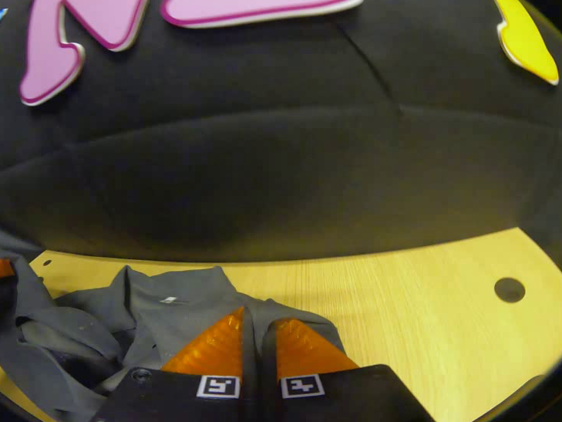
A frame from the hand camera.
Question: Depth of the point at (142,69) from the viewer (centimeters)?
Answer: 15.4cm

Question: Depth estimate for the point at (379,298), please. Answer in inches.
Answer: 10.2in

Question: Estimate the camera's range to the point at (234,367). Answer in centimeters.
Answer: 7.8cm

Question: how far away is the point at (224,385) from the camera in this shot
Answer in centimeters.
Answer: 6.0cm

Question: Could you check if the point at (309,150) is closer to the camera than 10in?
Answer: yes

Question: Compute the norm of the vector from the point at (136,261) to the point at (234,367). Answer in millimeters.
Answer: 370mm

